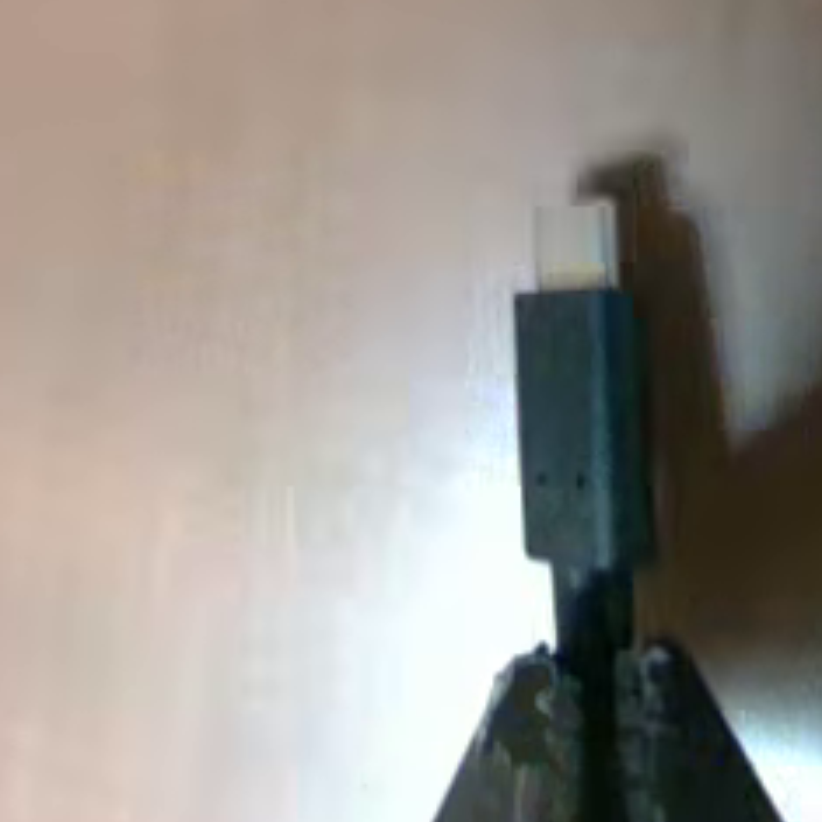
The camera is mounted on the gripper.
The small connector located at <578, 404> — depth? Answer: 93 millimetres
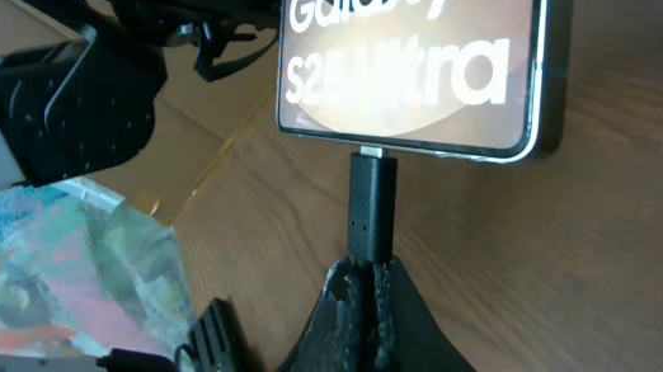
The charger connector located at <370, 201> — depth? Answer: 87 millimetres
